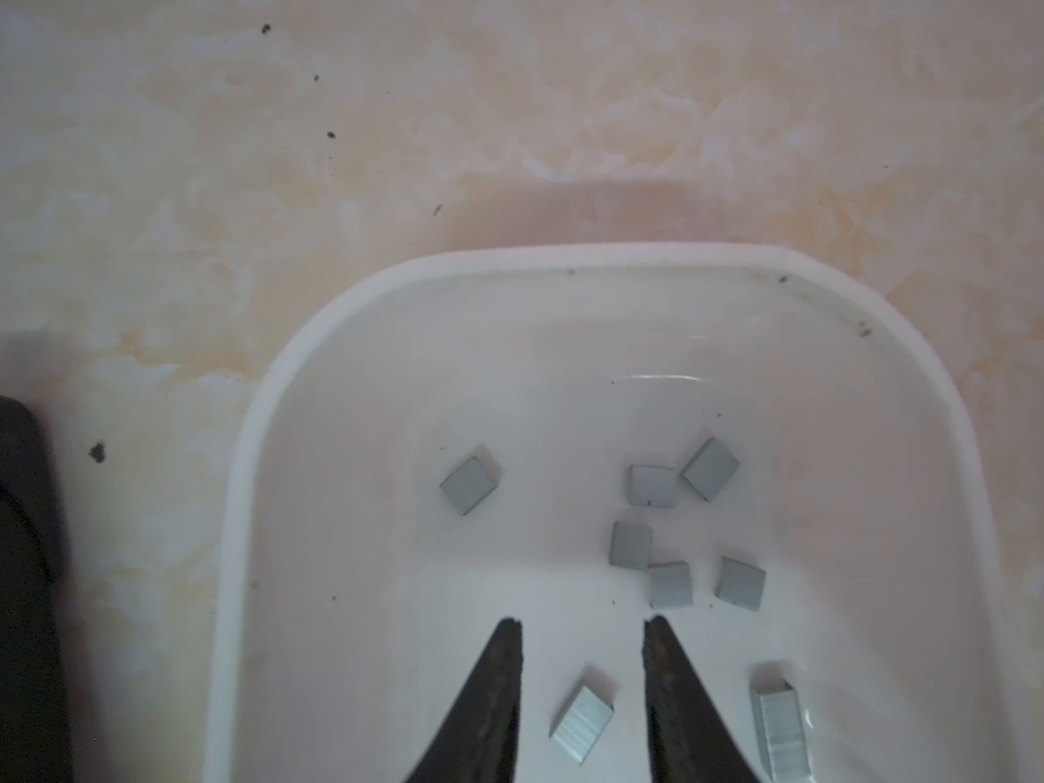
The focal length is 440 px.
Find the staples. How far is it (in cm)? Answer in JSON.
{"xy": [582, 721], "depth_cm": 14.1}
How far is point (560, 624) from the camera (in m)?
0.15
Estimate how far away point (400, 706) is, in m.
0.14
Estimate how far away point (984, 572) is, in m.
0.10
